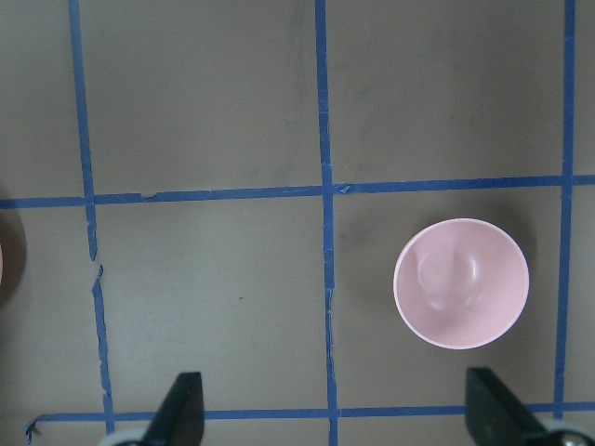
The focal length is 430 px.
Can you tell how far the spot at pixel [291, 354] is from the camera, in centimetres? 45 cm
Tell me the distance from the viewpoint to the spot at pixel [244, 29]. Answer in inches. 16 in
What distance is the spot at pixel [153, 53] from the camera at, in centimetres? 42 cm
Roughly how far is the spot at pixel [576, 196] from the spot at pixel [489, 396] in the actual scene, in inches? 15 in
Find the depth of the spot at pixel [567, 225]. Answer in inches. 17 in
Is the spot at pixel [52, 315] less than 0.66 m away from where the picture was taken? yes
